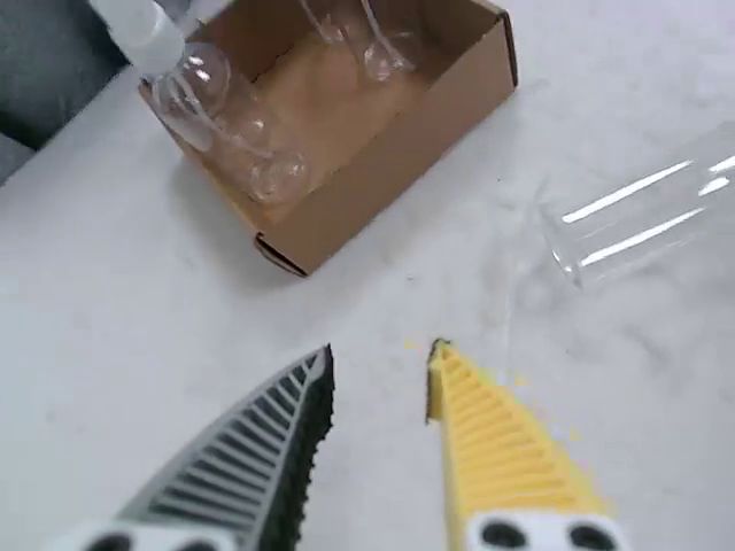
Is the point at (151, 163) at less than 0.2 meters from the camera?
No
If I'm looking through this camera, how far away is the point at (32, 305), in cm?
Around 39.1 centimeters
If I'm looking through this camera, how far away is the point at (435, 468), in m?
Around 0.227 meters
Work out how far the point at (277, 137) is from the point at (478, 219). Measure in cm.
Around 13.5 centimeters
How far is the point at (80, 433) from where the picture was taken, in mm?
Around 322 millimeters
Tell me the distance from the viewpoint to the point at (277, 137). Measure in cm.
Around 31.7 centimeters
